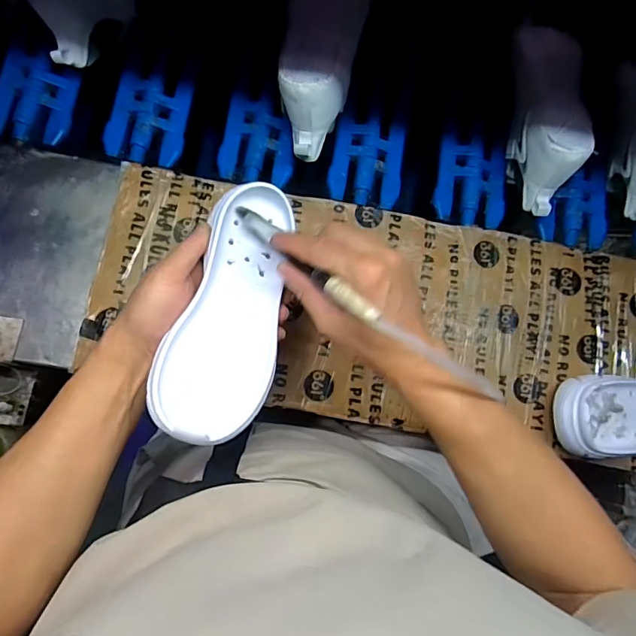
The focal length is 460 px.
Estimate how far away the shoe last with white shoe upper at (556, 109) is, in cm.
56.8
